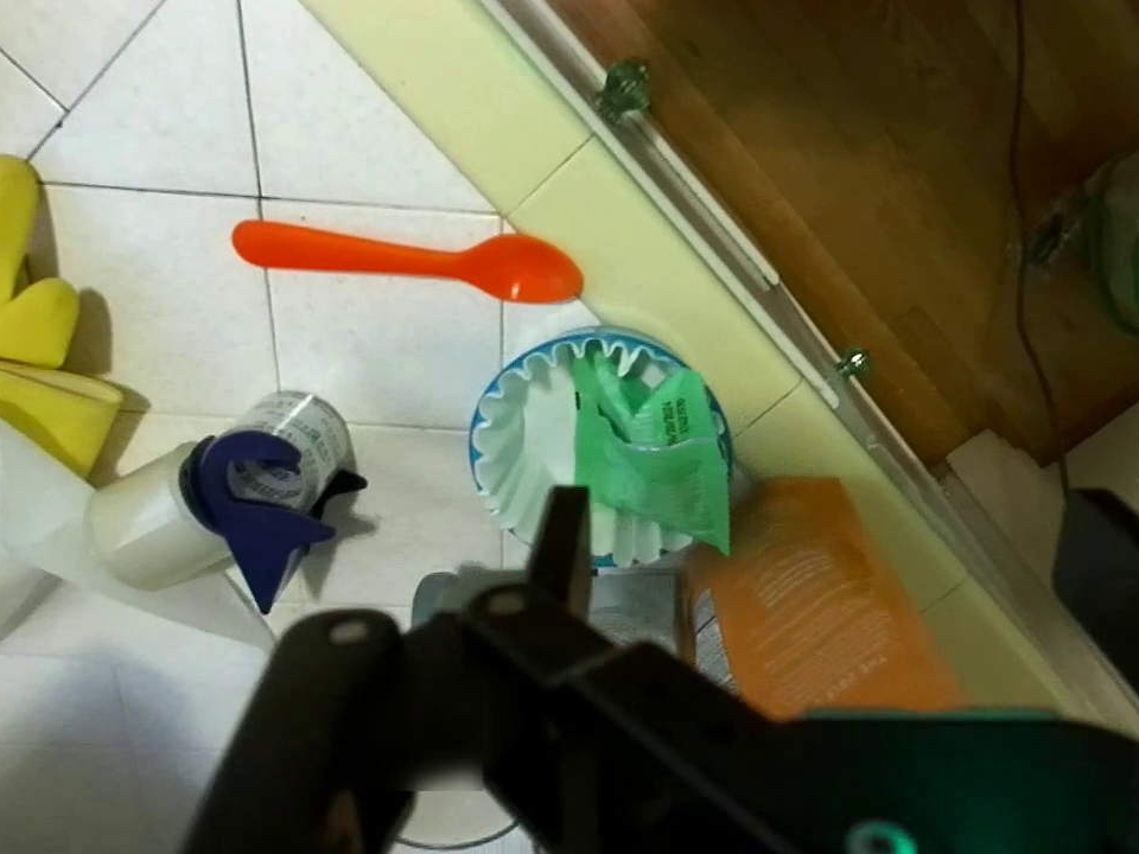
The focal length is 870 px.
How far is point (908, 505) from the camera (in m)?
0.468
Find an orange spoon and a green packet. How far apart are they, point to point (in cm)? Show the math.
Orange spoon: at (408, 257), depth ≈ 40.1 cm
Green packet: at (663, 467), depth ≈ 37.9 cm
Offset in the image plane ≈ 15.2 cm
Depth offset = 40.1 − 37.9 = 2.2 cm
Straight-line distance = √(offset in the image plane² + depth offset²) = √(15.2² + 2.2²) = 15.4 cm
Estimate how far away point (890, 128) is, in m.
1.303
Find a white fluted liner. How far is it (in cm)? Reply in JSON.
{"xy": [515, 456], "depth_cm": 42.0}
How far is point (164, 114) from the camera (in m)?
0.376
